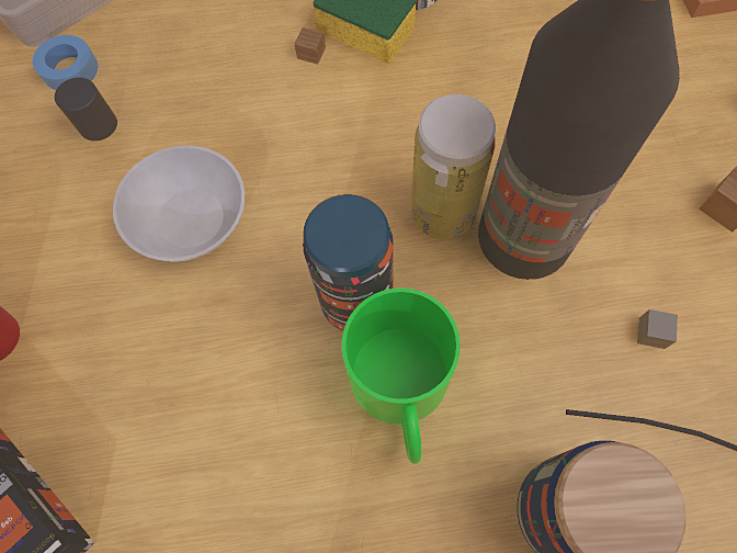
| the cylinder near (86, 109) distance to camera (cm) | 58 |
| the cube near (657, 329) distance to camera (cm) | 51 |
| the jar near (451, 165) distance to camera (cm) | 46 |
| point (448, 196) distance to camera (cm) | 50 |
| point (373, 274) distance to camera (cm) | 43 |
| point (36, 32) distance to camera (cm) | 66 |
